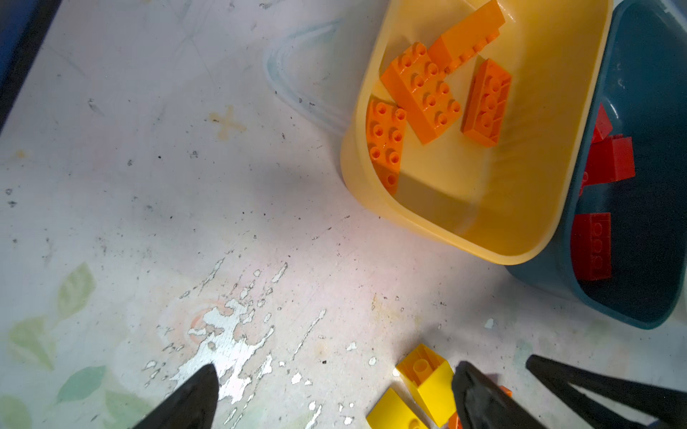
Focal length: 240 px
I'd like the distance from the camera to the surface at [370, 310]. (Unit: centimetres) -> 20.3
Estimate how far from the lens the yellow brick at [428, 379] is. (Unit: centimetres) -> 18.6
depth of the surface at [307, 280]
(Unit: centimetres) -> 18.7
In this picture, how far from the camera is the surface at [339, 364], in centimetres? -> 19.6
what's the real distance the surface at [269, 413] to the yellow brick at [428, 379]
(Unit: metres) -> 0.123
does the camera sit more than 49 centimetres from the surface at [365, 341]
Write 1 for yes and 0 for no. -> 0
